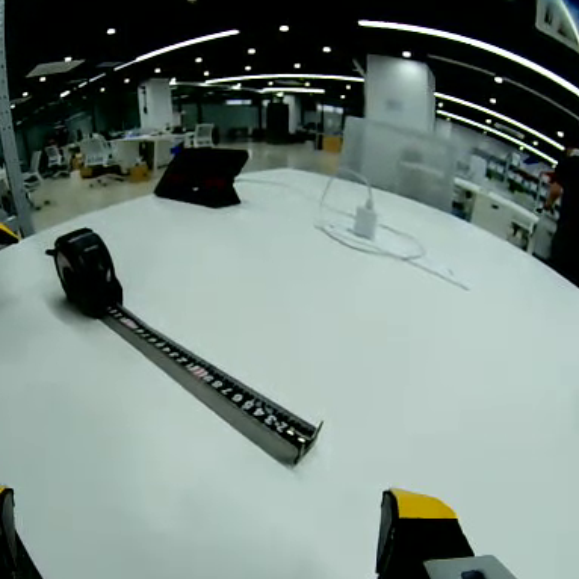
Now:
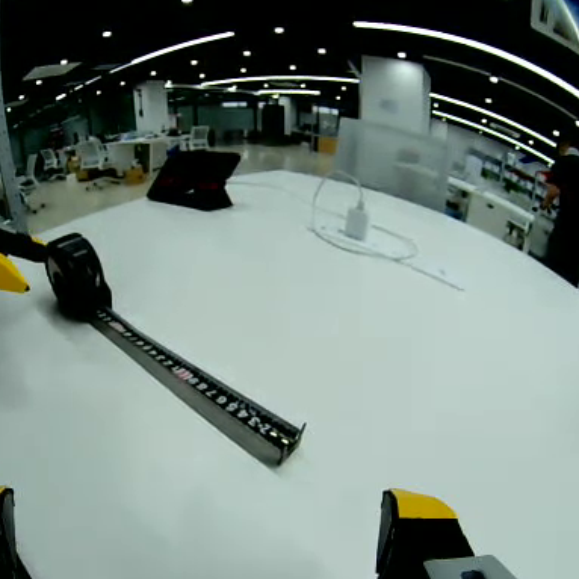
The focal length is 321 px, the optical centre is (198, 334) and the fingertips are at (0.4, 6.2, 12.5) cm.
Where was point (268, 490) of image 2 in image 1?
[279, 488]
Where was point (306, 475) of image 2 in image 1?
[319, 473]
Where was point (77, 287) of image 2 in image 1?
[88, 283]
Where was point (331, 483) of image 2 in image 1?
[346, 481]
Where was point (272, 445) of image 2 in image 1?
[289, 443]
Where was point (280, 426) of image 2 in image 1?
[297, 425]
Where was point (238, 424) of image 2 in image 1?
[254, 422]
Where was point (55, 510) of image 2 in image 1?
[65, 507]
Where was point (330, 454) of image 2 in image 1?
[346, 452]
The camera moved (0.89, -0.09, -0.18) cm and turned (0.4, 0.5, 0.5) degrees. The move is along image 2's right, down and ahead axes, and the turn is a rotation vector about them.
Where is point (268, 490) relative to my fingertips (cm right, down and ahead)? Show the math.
Match in image 1: (279, 488)
Lens distortion: too large to triangulate
Estimated depth ≈ 17.3 cm
Right of the camera ≈ 4.2 cm
Down from the camera ≈ 9.4 cm
Offset = (right, down, depth) − fingertips = (4.2, 9.4, 17.3) − (0.4, 6.2, 12.5) = (3.8, 3.2, 4.8) cm
Between the fingers? no
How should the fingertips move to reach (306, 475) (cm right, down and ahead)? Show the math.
Match in image 1: (319, 473)
Lens distortion: too large to triangulate
Estimated depth ≈ 17.9 cm
Right of the camera ≈ 6.8 cm
Down from the camera ≈ 8.8 cm
Offset = (right, down, depth) − fingertips = (6.8, 8.8, 17.9) − (0.4, 6.2, 12.5) = (6.4, 2.6, 5.4) cm
Between the fingers? no
